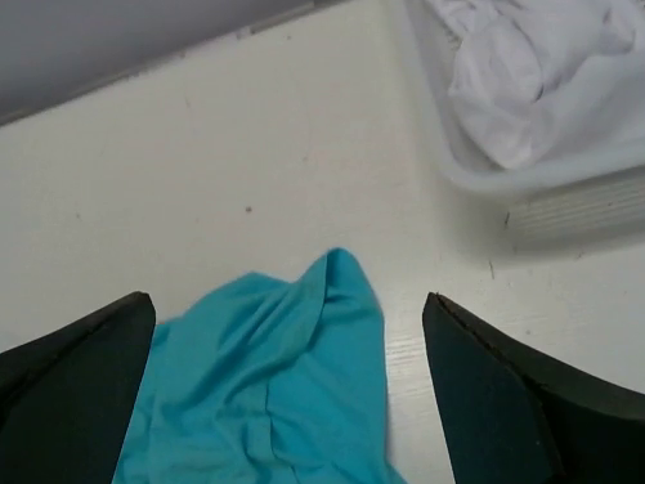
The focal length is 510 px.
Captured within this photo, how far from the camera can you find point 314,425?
1.296ft

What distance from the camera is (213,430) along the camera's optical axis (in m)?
0.415

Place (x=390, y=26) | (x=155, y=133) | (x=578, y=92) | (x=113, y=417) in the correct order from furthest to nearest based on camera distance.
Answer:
(x=155, y=133) → (x=390, y=26) → (x=578, y=92) → (x=113, y=417)

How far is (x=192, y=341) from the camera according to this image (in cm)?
43.1

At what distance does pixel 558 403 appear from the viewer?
74 mm

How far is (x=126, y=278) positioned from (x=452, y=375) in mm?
441

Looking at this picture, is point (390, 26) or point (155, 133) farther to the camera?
point (155, 133)

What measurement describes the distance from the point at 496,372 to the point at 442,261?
0.328m

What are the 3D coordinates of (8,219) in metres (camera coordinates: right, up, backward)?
(-0.370, 0.027, -0.580)

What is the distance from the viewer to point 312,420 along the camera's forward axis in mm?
398

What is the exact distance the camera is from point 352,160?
1.559ft

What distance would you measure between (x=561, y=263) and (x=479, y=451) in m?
0.325

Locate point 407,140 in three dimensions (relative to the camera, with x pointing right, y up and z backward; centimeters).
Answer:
(7.8, 9.3, -46.6)

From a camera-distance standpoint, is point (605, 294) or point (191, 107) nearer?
point (605, 294)

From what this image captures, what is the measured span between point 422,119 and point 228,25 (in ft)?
1.139

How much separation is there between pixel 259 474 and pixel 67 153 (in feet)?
1.414

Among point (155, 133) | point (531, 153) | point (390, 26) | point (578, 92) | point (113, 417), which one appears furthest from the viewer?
point (155, 133)

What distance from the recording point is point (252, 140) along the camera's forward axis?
20.33 inches

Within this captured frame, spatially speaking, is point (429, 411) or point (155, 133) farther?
point (155, 133)

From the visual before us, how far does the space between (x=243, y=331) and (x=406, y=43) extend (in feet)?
0.855

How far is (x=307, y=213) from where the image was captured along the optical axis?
46.8 centimetres

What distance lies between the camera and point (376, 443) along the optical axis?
0.376m

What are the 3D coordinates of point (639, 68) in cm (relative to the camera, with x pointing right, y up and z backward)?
(21.6, 11.8, -34.8)
